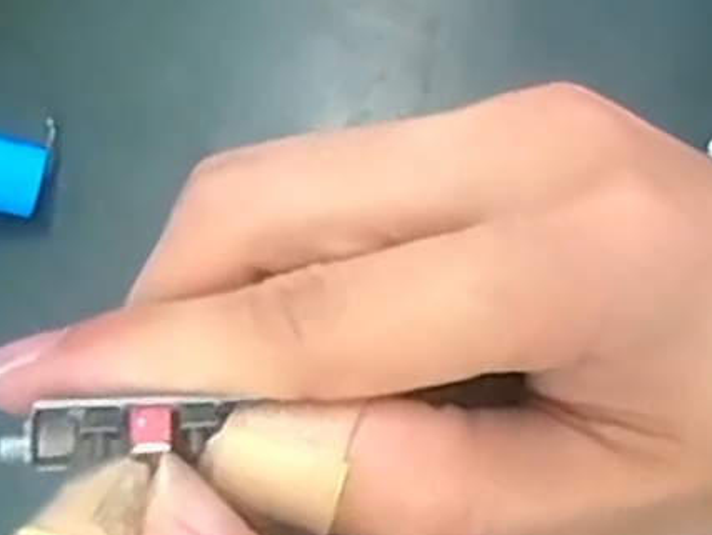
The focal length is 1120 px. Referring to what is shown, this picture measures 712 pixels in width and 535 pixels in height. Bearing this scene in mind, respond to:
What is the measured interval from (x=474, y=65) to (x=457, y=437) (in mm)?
120

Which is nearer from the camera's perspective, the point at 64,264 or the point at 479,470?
the point at 479,470

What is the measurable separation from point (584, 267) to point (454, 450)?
2.9 centimetres

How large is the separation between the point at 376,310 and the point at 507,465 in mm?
27

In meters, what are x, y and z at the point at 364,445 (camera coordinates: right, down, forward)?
(0.001, 0.022, 0.142)

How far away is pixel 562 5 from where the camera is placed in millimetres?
250

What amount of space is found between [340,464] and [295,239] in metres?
0.030

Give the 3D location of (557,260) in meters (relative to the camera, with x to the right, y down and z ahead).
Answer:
(0.025, -0.001, 0.138)

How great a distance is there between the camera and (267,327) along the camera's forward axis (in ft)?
0.460

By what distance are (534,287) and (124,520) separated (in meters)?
0.056

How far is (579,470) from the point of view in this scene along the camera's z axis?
0.149 meters

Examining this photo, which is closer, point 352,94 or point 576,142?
point 576,142

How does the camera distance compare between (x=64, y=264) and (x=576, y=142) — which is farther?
(x=64, y=264)

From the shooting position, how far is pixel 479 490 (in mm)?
143

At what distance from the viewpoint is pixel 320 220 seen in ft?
0.484

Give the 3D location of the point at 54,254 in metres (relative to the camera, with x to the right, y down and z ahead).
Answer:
(-0.062, -0.003, 0.230)

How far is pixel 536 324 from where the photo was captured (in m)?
0.138

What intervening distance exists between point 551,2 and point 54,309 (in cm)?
12.8

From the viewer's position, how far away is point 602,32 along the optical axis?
247mm

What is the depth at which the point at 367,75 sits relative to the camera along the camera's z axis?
0.241 metres

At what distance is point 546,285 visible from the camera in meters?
0.137
